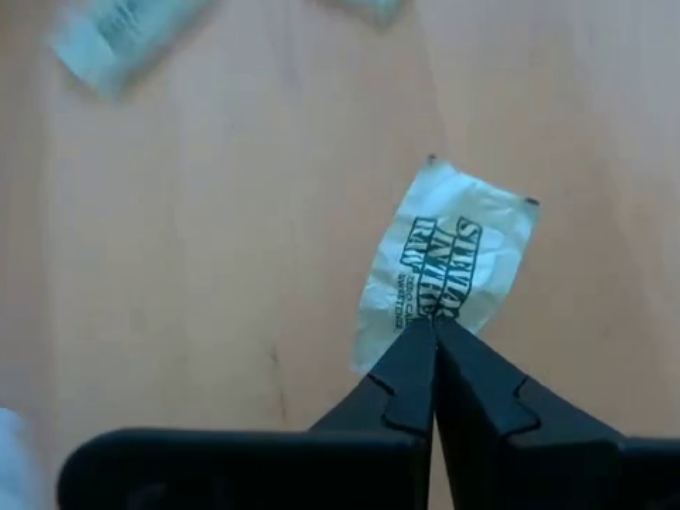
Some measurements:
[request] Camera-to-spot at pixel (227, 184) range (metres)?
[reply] 0.160
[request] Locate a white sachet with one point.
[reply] (390, 295)
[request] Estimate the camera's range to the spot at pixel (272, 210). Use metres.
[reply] 0.156
